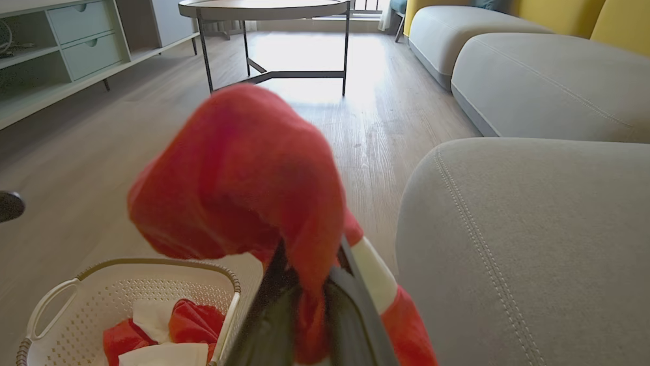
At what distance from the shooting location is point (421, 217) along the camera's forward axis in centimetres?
49.5

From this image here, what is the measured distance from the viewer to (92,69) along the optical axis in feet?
4.620

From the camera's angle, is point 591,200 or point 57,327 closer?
point 591,200

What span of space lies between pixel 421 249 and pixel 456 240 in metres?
0.090

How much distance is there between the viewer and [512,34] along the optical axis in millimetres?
1369

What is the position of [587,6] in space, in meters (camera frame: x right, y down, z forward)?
(1.227, -0.826, 1.499)

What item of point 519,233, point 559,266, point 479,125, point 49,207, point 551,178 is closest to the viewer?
point 559,266

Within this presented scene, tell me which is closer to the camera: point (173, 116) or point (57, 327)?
point (57, 327)

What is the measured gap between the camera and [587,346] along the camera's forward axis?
0.791 ft

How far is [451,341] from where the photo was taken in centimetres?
34.4

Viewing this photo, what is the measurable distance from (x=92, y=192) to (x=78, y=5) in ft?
2.993

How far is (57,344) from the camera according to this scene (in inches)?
18.96

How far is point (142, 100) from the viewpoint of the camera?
1.646 metres

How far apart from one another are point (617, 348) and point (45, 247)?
3.563 ft

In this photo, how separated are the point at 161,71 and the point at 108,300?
6.270 ft

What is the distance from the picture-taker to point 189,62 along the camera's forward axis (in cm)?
230.0

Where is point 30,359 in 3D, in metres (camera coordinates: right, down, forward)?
(-0.423, 0.256, 0.434)

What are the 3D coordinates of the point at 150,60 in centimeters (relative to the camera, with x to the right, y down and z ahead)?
(-131.2, -91.8, 232.8)

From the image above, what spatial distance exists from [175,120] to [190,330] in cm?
113.9

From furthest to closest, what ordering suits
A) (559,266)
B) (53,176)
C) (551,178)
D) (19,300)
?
(53,176) > (19,300) > (551,178) > (559,266)

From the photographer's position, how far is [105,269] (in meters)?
0.539

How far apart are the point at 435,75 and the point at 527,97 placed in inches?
38.89

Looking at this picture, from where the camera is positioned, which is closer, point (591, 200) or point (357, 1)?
point (591, 200)
